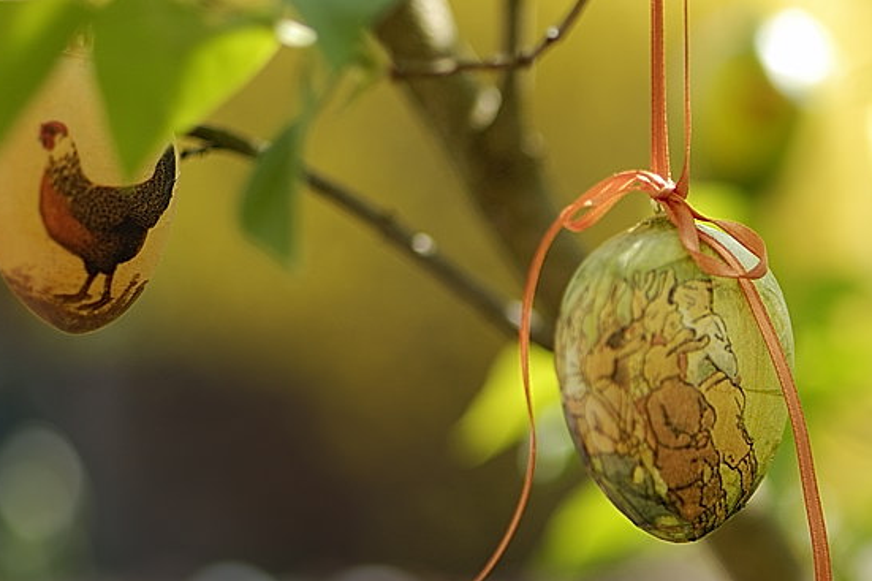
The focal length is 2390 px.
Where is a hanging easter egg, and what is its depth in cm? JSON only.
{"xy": [670, 380], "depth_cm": 43.3}
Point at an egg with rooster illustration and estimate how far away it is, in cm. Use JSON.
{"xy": [73, 206], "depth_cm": 45.6}
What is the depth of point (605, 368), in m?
0.439
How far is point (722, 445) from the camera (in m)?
0.438
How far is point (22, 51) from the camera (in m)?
0.336
